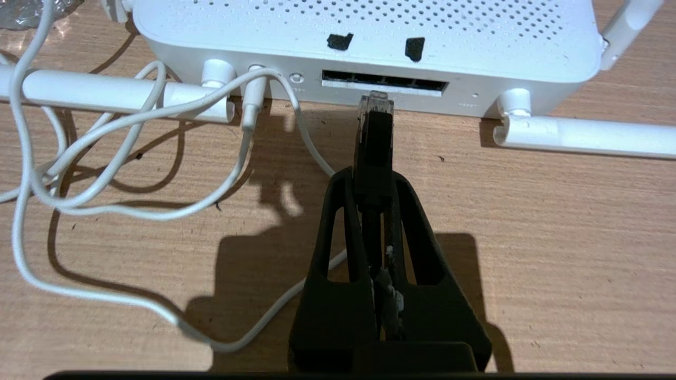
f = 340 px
- Using depth, how far is pixel column 46, row 67 from pixel column 63, row 268? I need it in centimetres. No need to be exact. Tell me briefly.
- ~10 cm
- From this vantage point, how far off is pixel column 521, row 361? I need it in centimetres. No need to be exact. Tell me briefly.
- That's 14 cm.
- Looking at this photo, what's the depth of pixel column 154, row 274? I need it in centimetres. No need to be exact. Tell me briefly.
- Depth: 14 cm.
- Along the viewing direction, how far away is pixel column 457, row 83? I need it in centimetres. No need to be exact. Tell me briefly.
- About 14 cm.
